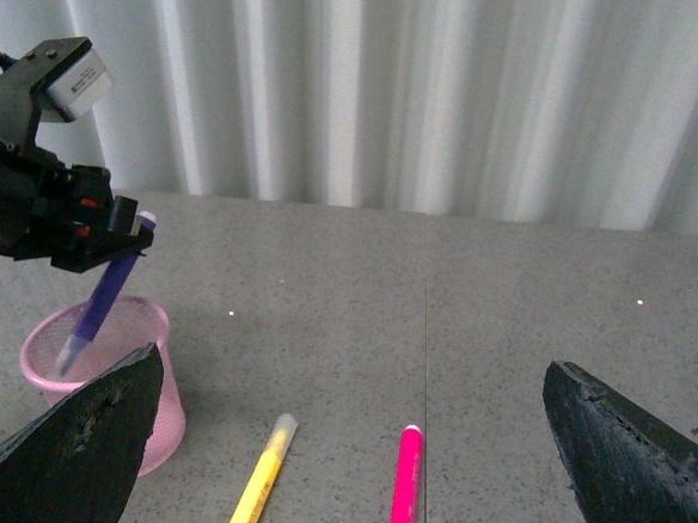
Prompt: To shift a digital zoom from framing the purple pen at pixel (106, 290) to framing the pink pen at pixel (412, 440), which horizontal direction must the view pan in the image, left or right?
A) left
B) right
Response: B)

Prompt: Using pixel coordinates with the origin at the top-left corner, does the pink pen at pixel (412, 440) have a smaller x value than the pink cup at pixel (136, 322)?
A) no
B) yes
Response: A)

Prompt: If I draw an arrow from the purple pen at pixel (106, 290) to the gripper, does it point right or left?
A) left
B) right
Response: B)

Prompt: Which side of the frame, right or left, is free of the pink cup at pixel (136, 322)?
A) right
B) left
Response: A)

